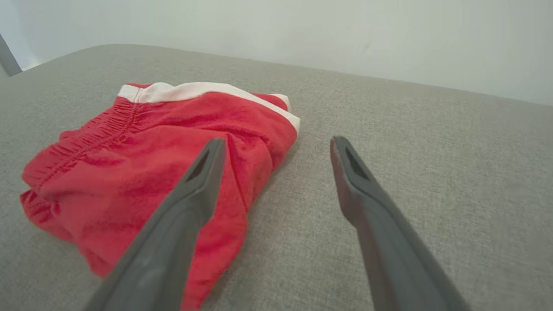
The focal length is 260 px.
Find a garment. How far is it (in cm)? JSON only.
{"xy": [103, 176], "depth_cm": 14.8}
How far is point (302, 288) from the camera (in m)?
0.149
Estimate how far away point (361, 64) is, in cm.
54.2
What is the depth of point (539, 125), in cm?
26.6
